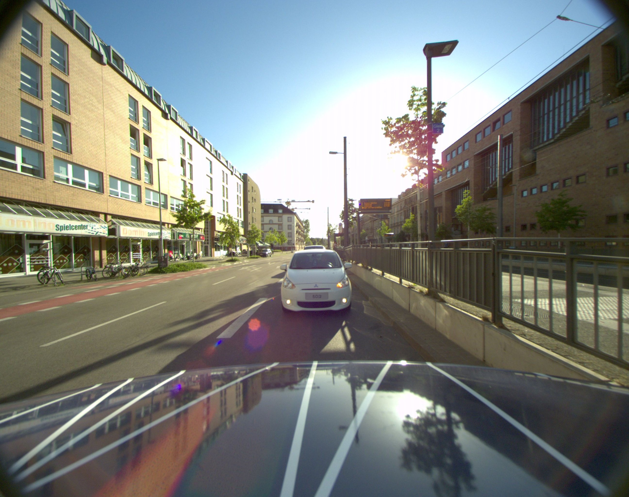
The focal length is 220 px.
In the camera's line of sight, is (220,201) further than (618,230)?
Yes

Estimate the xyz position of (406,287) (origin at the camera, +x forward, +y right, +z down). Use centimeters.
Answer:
(496, 203, 83)

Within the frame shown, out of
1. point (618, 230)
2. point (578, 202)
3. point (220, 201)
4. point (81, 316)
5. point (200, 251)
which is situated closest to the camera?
point (81, 316)

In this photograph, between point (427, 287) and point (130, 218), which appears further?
point (130, 218)

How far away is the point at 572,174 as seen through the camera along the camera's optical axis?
2323cm

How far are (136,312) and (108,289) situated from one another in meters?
6.13

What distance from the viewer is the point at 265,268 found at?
60.1 ft

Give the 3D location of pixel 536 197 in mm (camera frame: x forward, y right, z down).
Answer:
(27105, 27046, -6589)

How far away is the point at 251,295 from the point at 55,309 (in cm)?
600

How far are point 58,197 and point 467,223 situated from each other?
31.5m

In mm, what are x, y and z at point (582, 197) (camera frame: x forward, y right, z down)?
(22379, 26981, -5378)

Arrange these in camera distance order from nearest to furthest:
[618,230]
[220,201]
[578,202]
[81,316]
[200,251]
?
1. [81,316]
2. [618,230]
3. [578,202]
4. [200,251]
5. [220,201]

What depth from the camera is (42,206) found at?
14814mm

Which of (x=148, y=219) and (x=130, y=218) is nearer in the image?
(x=130, y=218)

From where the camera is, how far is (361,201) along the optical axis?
11181 mm

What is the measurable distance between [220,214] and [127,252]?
66.5ft

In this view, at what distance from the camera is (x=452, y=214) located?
150 feet

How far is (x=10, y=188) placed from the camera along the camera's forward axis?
12607mm

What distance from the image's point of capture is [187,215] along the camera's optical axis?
2124 centimetres

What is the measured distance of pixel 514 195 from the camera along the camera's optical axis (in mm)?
29994

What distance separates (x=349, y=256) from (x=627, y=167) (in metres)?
28.6

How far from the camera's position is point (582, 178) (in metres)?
23.6

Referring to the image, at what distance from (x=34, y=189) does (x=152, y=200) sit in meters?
10.2
